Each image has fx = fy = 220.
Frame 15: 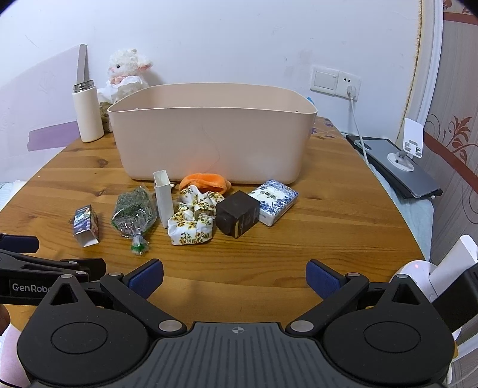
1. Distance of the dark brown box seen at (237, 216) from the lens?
22.8 cm
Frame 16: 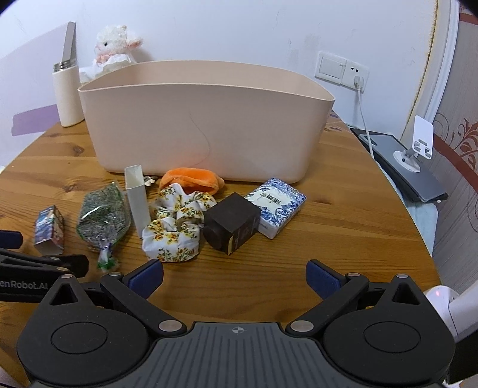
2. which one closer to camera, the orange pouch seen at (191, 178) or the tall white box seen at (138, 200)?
the tall white box
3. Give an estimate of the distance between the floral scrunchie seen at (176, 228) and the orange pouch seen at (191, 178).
5.8 cm
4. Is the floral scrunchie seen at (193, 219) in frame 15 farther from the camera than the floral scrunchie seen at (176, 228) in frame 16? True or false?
true
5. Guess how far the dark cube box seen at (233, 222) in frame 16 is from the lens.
17.9 cm
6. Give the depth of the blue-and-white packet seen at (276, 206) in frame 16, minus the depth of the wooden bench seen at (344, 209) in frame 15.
-8.6 cm
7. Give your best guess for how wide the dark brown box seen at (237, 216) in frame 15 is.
5.2 cm
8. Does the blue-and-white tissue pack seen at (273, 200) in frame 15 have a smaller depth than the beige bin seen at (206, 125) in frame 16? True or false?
false
